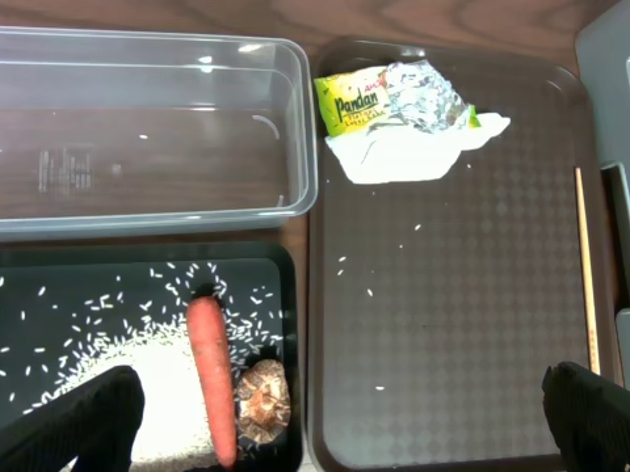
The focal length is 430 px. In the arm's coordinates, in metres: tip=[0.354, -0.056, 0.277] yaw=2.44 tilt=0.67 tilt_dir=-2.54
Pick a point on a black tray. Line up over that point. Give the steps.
Black tray: pixel (0, 308)
Where the gripper would land: (274, 335)
Error right in the image ≈ -0.212 m
Error up in the image ≈ 0.019 m
Image right, in the arm's axes = (cos(yaw), sin(yaw)) = (cos(2.44), sin(2.44)) = (-0.764, 0.645)
Image up, in the arm's axes = (-sin(yaw), cos(yaw)) = (-0.645, -0.764)
Move = error right * image right + error up * image up = -0.212 * (-0.764, 0.645) + 0.019 * (-0.645, -0.764) = (0.150, -0.151) m
Goal = tip + move = (0.354, -0.056) + (0.150, -0.151) = (0.504, -0.207) m
Length of the move = sqrt(0.150^2 + (-0.151)^2) = 0.213 m
Lined up already (within 0.02 m)? 0.213 >= 0.02, so no
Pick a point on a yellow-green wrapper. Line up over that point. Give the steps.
Yellow-green wrapper: pixel (355, 102)
Where the gripper would land: (274, 335)
Error right in the image ≈ 0.065 m
Error up in the image ≈ 0.214 m
Image right, in the arm's axes = (cos(yaw), sin(yaw)) = (cos(2.44), sin(2.44)) = (-0.764, 0.645)
Image up, in the arm's axes = (-sin(yaw), cos(yaw)) = (-0.645, -0.764)
Move = error right * image right + error up * image up = 0.065 * (-0.764, 0.645) + 0.214 * (-0.645, -0.764) = (-0.188, -0.122) m
Goal = tip + move = (0.354, -0.056) + (-0.188, -0.122) = (0.166, -0.178) m
Length of the move = sqrt((-0.188)^2 + (-0.122)^2) = 0.224 m
Lined up already (within 0.02 m)? 0.224 >= 0.02, so no
